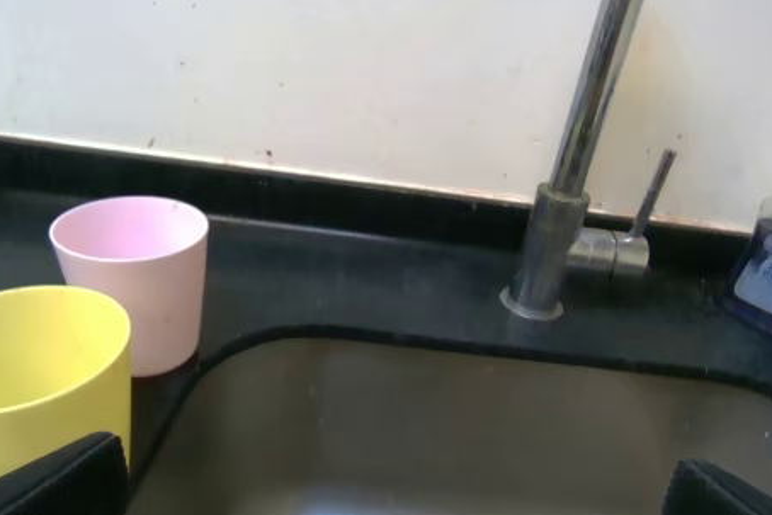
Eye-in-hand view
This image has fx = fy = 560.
**In the displayed image, does the faucet lie down or up relative to the yellow cup at (7,374)?**
up

**Which side of the image would the yellow cup at (7,374) move toward on its way to the faucet, the left or the right?**
right

**Does the pink cup at (128,240) lie within 500 millimetres of the gripper's fingertips in a direct line? Answer yes or no.**
yes

**If someone dragged the faucet to the yellow cup at (7,374), would that drag bring the object closer to the camera or farther from it?**
closer

